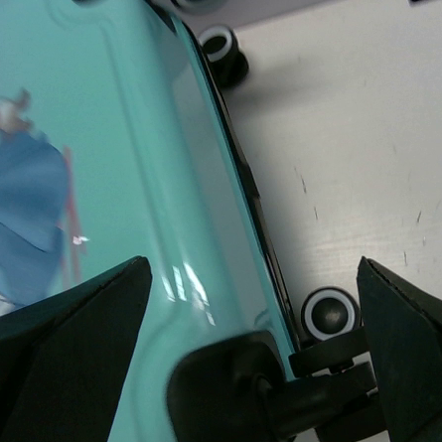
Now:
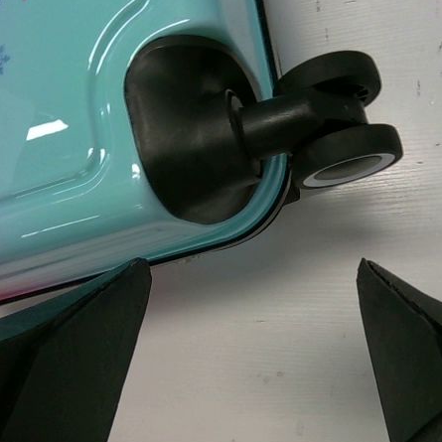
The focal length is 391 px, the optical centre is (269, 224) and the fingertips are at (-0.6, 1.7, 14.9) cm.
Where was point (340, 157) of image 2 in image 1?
[356, 431]
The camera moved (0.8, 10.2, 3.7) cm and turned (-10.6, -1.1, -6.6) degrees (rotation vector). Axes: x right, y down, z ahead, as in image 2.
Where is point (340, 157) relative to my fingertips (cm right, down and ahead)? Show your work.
Match in image 1: (356, 431)
Lens distortion: small
With the camera's turn undone = (356, 431) rotated by (10.6, 1.1, 6.6) degrees = (338, 355)
Parallax in y = 355 − 157 = 198 px
Pixels from centre = 355 − 224 = 131 px
Depth = (focal length × move down − pixels from centre × move ahead) / parallax = (391 × 10.2 − 131 × 3.7) / 198 = (3988.2 − 484.7) / 198 = 3503.5 / 198 = 17.7 cm
Right of the camera = (x − centre x) × depth / focal length = (340 − 269) × 17.7 / 391 = 3.2 cm
Down from the camera = (y − centre y) × depth / focal length = (157 − 224) × 17.7 / 391 = -3.0 cm
Offset = (right, down, depth) − fingertips = (3.2, -3.0, 17.7) − (-0.6, 1.7, 14.9) = (3.8, -4.7, 2.8) cm
Is that point where the fingertips would close? no
